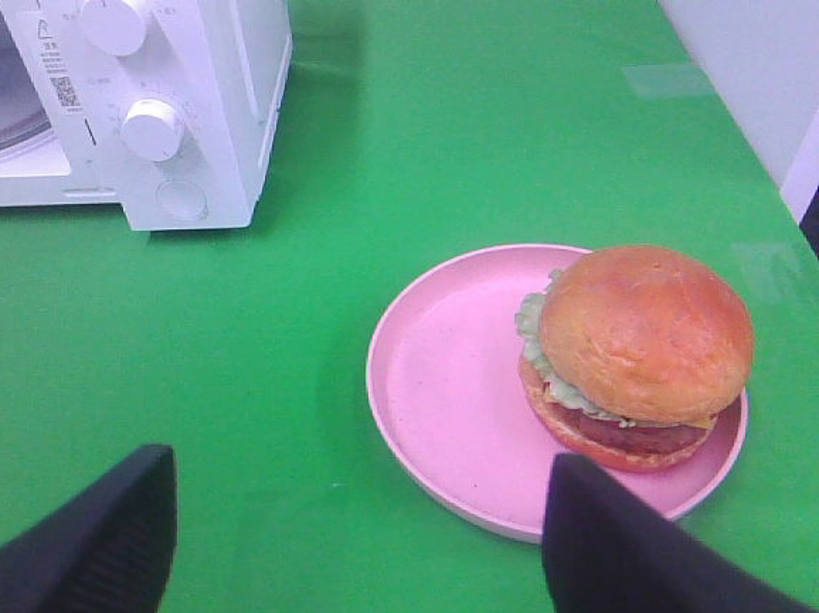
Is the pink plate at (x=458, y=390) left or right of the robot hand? Right, as far as I can tell.
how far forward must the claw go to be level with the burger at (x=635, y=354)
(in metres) 0.202 m ahead.
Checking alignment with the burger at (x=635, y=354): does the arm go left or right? I'd say right.
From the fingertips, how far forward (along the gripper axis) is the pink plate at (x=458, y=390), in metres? Around 0.283 m forward.
